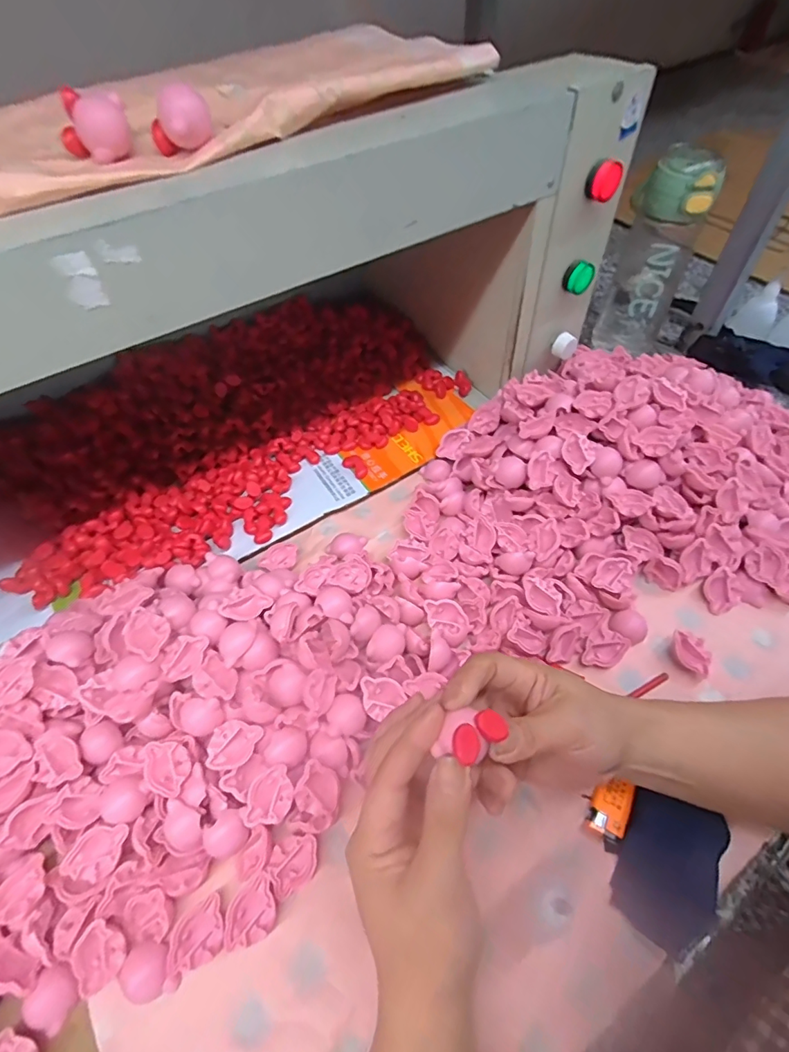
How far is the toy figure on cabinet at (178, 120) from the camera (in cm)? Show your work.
Opposite edges: (176, 83), (176, 154)
True size ≈ 4.1 cm
Apparent size = 154 - 83 = 71 px
Focal length ≈ 480 px
Distance from the camera = focal length * true size / apparent size = 480 * 4.1 / 71 = 27.7 cm
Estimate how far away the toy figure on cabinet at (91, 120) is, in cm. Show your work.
Opposite edges: (98, 90), (98, 163)
True size ≈ 4.2 cm
Apparent size = 163 - 90 = 73 px
Distance from the camera = focal length * true size / apparent size = 480 * 4.2 / 73 = 27.6 cm
